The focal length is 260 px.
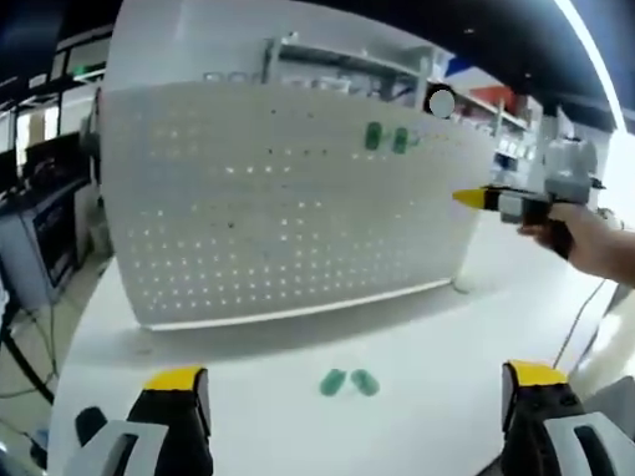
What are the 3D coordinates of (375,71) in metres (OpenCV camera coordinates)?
(0.578, -1.847, 2.466)

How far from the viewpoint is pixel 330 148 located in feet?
1.186

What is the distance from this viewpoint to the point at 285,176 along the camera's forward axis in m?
0.357

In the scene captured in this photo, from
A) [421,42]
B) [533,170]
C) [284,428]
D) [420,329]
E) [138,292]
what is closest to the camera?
[284,428]

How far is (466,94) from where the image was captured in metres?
2.533

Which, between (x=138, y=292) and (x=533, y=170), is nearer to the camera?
(x=138, y=292)

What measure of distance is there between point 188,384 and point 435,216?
502 mm

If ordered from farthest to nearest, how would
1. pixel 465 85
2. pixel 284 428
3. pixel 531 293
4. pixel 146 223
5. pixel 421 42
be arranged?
pixel 465 85 > pixel 421 42 > pixel 531 293 > pixel 146 223 > pixel 284 428

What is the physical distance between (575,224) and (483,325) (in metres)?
0.331

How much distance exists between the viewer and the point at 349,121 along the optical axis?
0.351 m

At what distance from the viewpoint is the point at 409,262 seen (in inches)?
20.20

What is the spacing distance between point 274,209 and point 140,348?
323mm

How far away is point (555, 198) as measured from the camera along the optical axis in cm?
20.7

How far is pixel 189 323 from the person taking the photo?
400 millimetres

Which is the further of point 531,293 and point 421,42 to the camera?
point 421,42

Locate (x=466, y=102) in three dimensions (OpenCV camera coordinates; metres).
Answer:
(1.899, -1.825, 2.768)

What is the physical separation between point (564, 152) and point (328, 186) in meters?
0.325

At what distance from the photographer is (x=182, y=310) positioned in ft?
1.267

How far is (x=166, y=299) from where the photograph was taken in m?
0.368

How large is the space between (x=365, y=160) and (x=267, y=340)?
324 mm

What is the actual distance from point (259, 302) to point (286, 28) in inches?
114.36

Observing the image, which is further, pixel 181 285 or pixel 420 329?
pixel 420 329

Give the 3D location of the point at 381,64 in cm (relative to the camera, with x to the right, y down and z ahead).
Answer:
(56.2, -169.4, 211.7)
